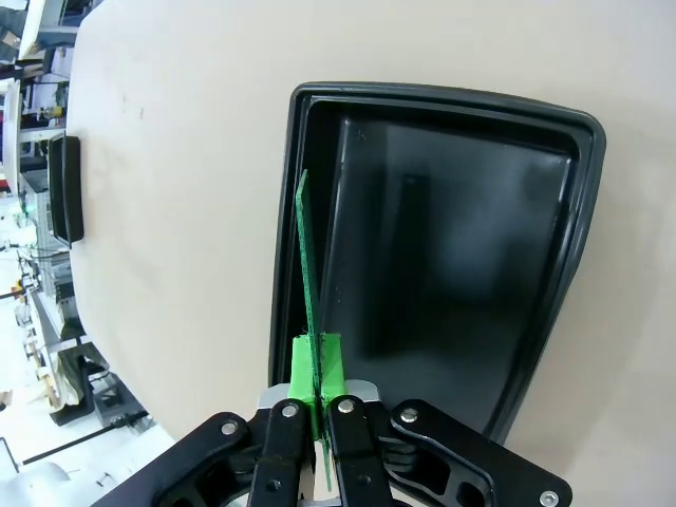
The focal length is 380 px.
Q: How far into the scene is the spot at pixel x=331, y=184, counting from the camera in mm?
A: The depth is 198 millimetres.
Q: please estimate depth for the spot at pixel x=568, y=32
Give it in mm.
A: The spot at pixel x=568, y=32 sits about 118 millimetres away.
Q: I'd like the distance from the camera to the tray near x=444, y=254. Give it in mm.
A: 172 millimetres or so.
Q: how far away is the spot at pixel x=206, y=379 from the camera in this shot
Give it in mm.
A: 336 millimetres, roughly.
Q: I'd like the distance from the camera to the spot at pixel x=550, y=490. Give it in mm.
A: That's 67 millimetres.
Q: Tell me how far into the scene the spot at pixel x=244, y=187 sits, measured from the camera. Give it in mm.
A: The spot at pixel x=244, y=187 sits about 250 millimetres away.
